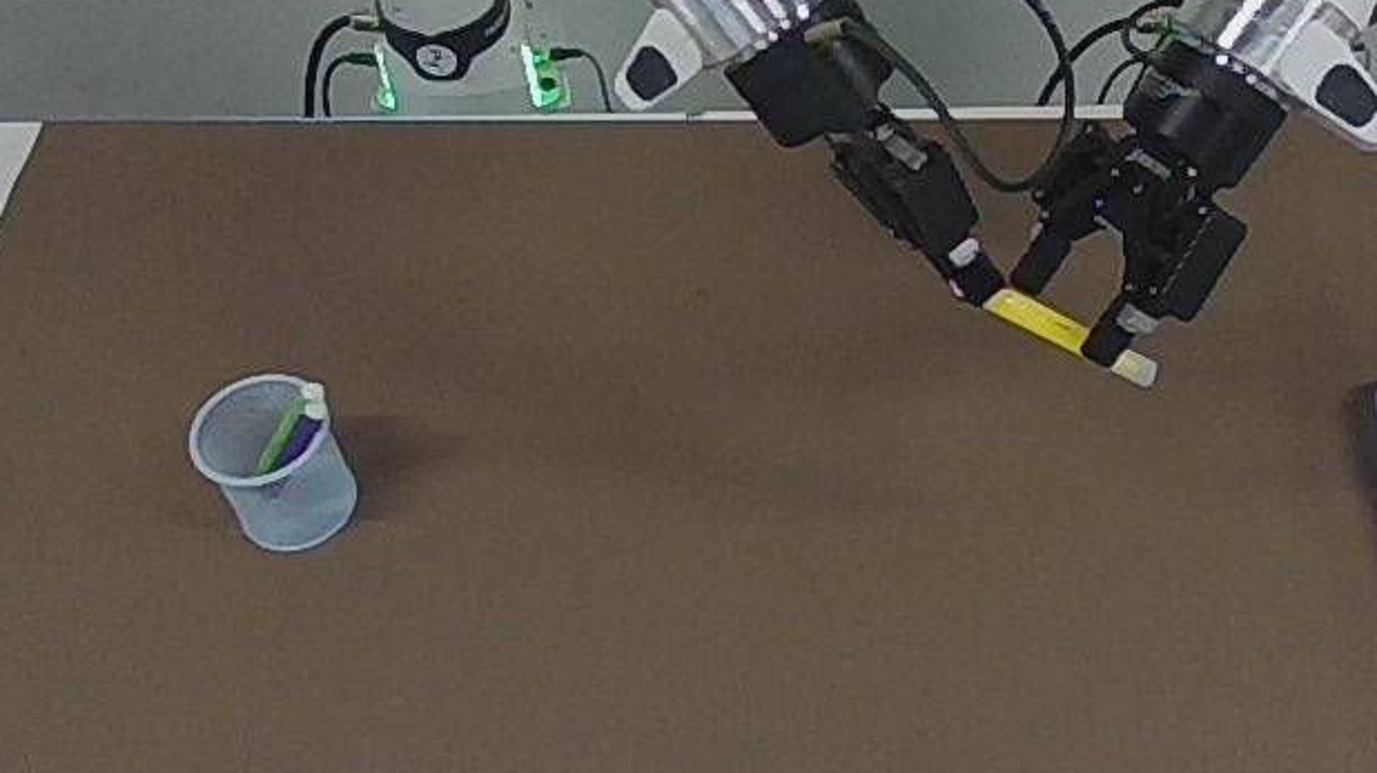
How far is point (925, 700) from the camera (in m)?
0.922
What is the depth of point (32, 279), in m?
1.115
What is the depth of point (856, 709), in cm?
91.8
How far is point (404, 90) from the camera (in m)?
1.347
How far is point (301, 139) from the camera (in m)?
1.211
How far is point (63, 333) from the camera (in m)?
1.084
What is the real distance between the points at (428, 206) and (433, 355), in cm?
16.4
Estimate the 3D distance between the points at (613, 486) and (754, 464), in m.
0.105
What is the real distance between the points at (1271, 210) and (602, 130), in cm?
59.4
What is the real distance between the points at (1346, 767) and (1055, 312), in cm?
39.3
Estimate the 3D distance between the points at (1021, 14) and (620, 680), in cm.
131.9
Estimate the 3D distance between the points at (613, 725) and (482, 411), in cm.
28.2
